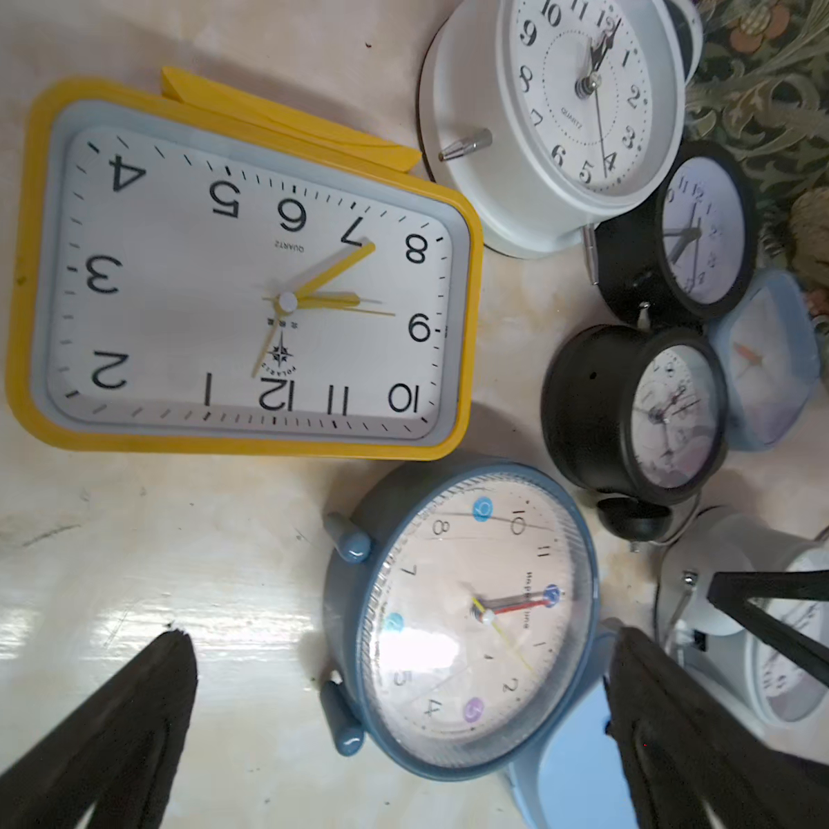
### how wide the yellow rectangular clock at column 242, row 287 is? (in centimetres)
Something like 14.8 centimetres.

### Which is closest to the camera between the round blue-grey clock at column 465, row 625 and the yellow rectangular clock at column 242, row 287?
The yellow rectangular clock is nearer.

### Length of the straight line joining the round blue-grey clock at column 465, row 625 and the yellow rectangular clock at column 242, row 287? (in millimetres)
roughly 154 millimetres

